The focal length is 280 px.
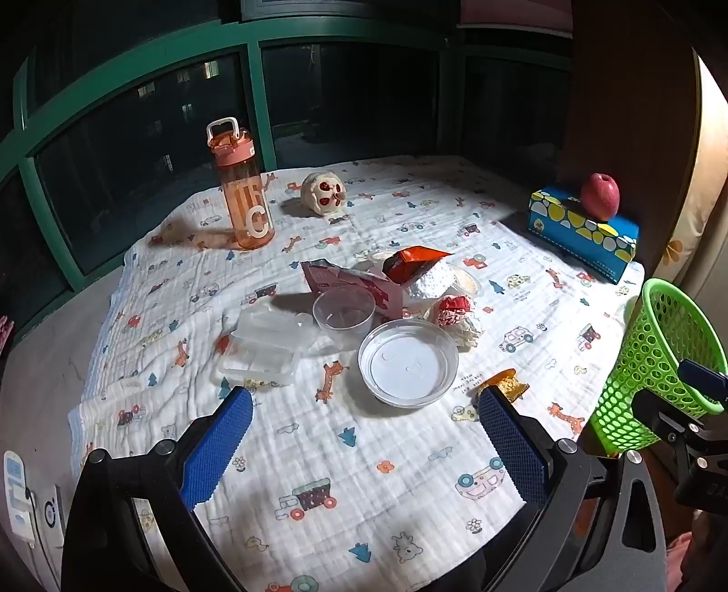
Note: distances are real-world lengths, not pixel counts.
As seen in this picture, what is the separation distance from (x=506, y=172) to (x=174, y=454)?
37.72 inches

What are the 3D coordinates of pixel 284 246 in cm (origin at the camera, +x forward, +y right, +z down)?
(46.7, -13.7, -11.0)

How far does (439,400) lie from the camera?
0.836 ft

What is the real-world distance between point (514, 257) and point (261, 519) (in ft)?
1.616

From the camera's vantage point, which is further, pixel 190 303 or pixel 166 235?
pixel 166 235

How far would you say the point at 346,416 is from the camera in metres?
0.250

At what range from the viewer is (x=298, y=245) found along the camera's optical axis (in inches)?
18.32

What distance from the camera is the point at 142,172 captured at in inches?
17.49

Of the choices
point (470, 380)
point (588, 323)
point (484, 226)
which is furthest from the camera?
point (484, 226)

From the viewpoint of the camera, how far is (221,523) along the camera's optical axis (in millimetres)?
169

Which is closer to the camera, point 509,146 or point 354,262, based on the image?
point 354,262

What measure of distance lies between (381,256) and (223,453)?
334 millimetres

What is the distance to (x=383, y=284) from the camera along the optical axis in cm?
27.6

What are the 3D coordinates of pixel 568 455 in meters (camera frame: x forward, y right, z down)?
(0.058, 0.061, 0.043)

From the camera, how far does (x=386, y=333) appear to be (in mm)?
294

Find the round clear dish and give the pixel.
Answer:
(408, 362)

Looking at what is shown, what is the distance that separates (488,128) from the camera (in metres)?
0.696

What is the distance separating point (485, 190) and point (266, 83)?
603mm
